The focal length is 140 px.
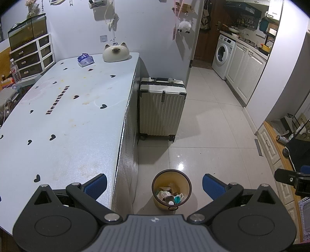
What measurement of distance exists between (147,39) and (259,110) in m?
1.54

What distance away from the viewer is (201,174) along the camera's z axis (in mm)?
1194

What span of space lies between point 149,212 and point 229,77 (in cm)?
244.0

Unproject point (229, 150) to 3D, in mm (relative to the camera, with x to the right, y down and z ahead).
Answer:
(786, 92, 1370)

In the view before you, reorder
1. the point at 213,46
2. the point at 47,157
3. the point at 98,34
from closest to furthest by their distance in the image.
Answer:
the point at 47,157
the point at 98,34
the point at 213,46

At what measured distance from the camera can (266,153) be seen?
1314 mm

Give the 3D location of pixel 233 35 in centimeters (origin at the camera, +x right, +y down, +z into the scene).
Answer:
(143.8, -192.1, 179.7)

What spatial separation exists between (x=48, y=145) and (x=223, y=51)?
3010 millimetres

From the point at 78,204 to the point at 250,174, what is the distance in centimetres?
154.6

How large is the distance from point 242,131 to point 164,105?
1144mm

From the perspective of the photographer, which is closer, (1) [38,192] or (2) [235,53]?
(1) [38,192]

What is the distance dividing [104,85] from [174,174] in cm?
68.8

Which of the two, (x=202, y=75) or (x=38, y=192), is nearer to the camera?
(x=38, y=192)

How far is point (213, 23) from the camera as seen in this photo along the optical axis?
206.7cm

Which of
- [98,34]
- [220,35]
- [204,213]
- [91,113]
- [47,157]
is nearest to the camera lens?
[204,213]

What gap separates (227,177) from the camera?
3.860 feet

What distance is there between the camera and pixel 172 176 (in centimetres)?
95.1

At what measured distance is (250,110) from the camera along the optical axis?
1636 mm

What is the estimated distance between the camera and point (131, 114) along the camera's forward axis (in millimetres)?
633

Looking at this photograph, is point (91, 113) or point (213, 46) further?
point (213, 46)

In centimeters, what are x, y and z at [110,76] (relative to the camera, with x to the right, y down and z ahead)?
(-22.9, -33.6, 67.2)

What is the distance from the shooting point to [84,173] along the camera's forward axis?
0.35m

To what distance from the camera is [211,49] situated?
2.54 meters
